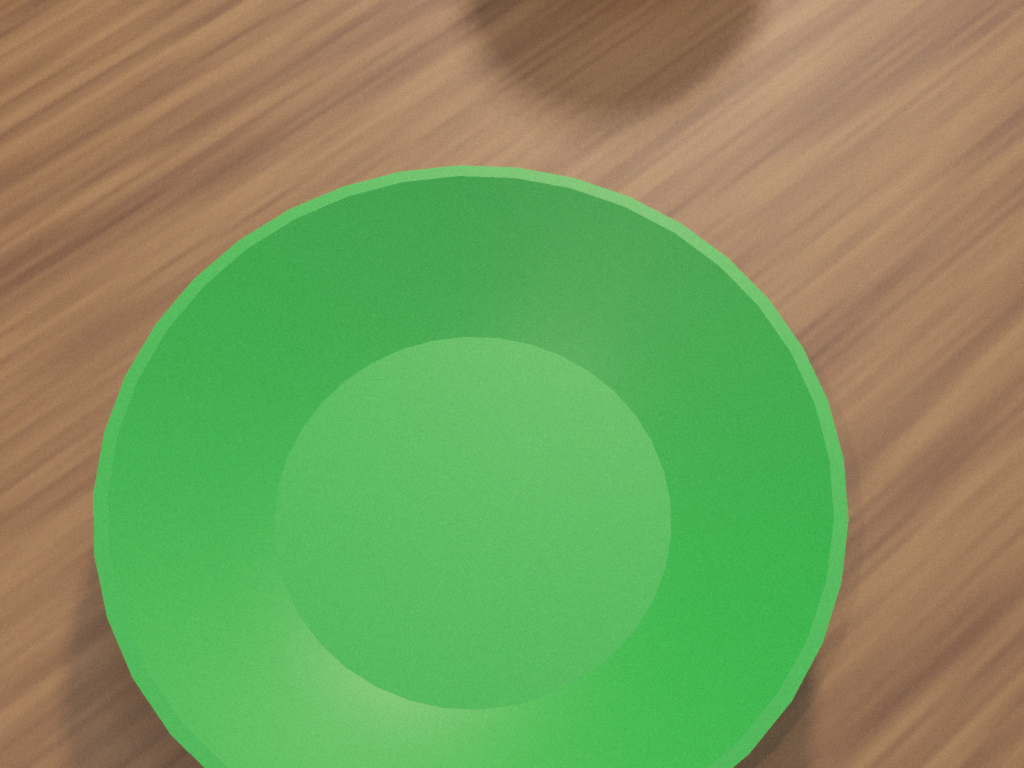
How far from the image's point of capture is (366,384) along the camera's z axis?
326mm

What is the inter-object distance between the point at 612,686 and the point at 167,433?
0.109 metres

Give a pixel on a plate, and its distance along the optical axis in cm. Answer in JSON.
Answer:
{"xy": [470, 489], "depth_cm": 31.5}

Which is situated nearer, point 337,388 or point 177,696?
point 177,696

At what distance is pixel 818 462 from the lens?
0.299m

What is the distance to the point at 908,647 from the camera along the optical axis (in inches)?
12.00

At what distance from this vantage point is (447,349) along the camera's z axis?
0.331 m

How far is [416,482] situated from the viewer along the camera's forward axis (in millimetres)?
316

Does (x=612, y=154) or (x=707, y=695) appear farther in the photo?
(x=612, y=154)

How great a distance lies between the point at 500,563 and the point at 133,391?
0.287 feet

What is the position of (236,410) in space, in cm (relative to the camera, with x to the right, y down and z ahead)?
(-6.2, 0.6, 31.5)

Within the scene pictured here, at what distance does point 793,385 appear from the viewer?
0.307m

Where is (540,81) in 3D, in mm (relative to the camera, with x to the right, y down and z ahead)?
(8, -80, 371)

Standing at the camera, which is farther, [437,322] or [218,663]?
[437,322]

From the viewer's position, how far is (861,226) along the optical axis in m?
0.352

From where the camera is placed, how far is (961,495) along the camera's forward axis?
0.321m

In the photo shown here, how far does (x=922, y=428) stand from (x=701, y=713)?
3.68 inches

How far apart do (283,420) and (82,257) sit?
0.233ft
